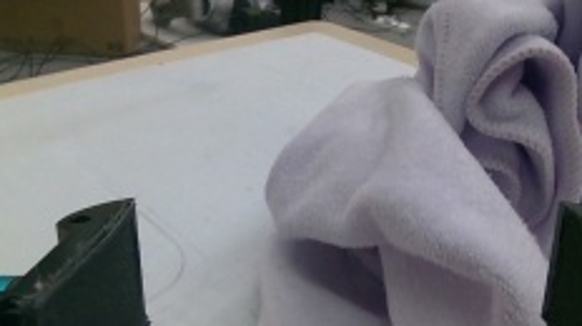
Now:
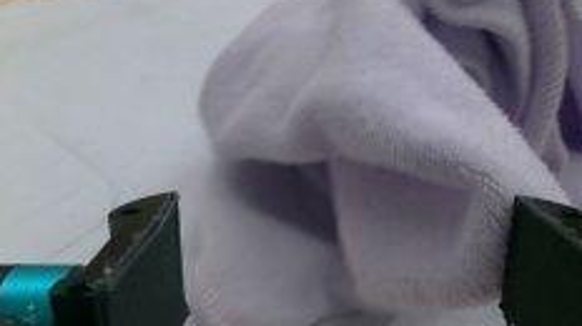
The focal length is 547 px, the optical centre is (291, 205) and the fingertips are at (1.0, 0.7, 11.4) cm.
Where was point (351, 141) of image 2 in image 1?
[397, 236]
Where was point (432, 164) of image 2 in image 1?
[459, 264]
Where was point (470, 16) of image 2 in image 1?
[503, 130]
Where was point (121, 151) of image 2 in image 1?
[188, 220]
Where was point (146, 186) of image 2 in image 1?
[211, 252]
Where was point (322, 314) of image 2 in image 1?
out of view
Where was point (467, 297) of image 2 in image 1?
out of view
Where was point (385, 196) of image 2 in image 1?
[425, 282]
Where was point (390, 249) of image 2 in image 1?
out of view
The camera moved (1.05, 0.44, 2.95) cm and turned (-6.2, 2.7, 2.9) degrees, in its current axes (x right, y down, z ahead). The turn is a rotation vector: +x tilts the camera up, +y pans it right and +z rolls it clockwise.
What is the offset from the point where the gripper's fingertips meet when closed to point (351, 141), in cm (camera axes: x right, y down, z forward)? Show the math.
Same point in image 1: (397, 236)
Lens distortion: small
Corrected for the turn = (397, 236) rotated by (6.2, -2.7, -2.9) degrees = (370, 172)
Shift in y = 172 − 141 = 31 px
Pixels from centre = 172 − 205 = -33 px
Depth = (focal length × move down − pixels from centre × move ahead) ÷ shift = (547 × 0.44 − (-33) × 2.95) ÷ 31 = (240.68 − (-97.35)) ÷ 31 = 338.03 ÷ 31 = 10.9 cm
Right of the camera = (x − centre x) × depth ÷ focal length = (351 − 291) × 10.9 ÷ 547 = 1.2 cm
Down from the camera = (y − centre y) × depth ÷ focal length = (141 − 205) × 10.9 ÷ 547 = -1.3 cm
From the fingertips = (right, down, depth) − fingertips = (1.2, -1.3, 10.9) − (1.0, 0.7, 11.4) = (0.2, -2.0, -0.5) cm
Between the fingers? no
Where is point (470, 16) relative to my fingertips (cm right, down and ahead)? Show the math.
Same point in image 1: (503, 130)
Lens distortion: small
Corrected for the turn = (503, 130) rotated by (6.2, -2.7, -2.9) degrees = (473, 60)
Shift in y = 60 − 16 = 44 px
Pixels from centre = 60 − 205 = -145 px
Depth = (focal length × move down − pixels from centre × move ahead) ÷ shift = (547 × 0.44 − (-145) × 2.95) ÷ 44 = (240.68 − (-427.75)) ÷ 44 = 668.43 ÷ 44 = 15.2 cm
Right of the camera = (x − centre x) × depth ÷ focal length = (470 − 291) × 15.2 ÷ 547 = 5.0 cm
Down from the camera = (y − centre y) × depth ÷ focal length = (16 − 205) × 15.2 ÷ 547 = -5.3 cm
From the fingertips = (right, down, depth) − fingertips = (5.0, -5.3, 15.2) − (1.0, 0.7, 11.4) = (4.0, -6.0, 3.8) cm
Between the fingers? no
